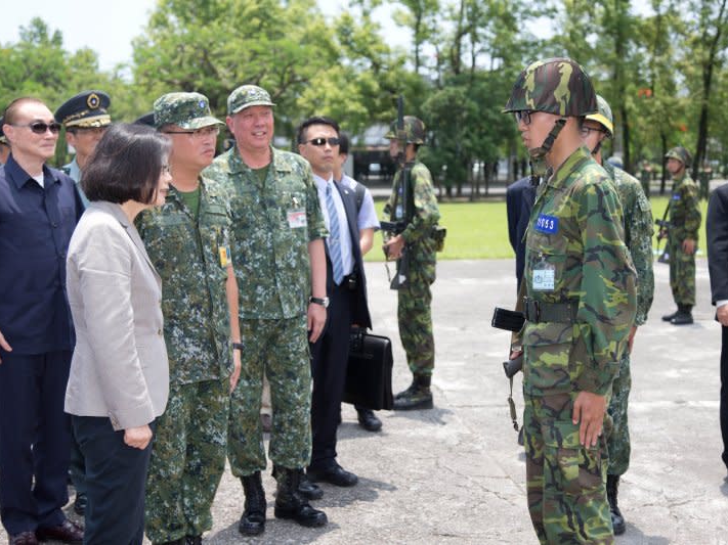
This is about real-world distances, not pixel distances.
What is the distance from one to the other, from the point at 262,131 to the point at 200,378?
57.3 inches

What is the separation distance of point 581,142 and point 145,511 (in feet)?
8.11

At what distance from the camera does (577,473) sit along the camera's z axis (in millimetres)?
3112

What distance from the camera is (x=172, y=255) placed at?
11.7ft

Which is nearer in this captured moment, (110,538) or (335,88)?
(110,538)

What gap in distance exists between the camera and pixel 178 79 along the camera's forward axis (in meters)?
48.0

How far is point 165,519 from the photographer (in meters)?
3.62

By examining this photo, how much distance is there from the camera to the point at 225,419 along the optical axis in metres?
3.79

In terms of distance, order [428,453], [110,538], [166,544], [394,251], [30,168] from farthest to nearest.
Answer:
[394,251] > [428,453] > [30,168] > [166,544] > [110,538]

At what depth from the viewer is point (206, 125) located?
3.68 meters

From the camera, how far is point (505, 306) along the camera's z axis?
11126 mm

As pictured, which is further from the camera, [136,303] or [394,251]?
[394,251]

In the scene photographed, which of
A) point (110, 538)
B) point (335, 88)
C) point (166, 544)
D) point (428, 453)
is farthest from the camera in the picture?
point (335, 88)

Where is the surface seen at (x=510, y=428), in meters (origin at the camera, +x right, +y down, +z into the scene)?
(1.12, 1.20, 6.15)

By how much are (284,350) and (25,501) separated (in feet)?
5.04

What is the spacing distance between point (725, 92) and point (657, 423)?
4441 centimetres

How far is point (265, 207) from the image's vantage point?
14.4 feet

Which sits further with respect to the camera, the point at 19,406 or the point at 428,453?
the point at 428,453

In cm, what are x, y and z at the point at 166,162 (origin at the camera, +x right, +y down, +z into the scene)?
(-73, -41, 297)

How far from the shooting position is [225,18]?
176 feet

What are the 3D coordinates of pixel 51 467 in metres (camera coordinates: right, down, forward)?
(-1.70, 1.06, 4.34)

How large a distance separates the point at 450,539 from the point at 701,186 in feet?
124

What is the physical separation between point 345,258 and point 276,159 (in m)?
1.11
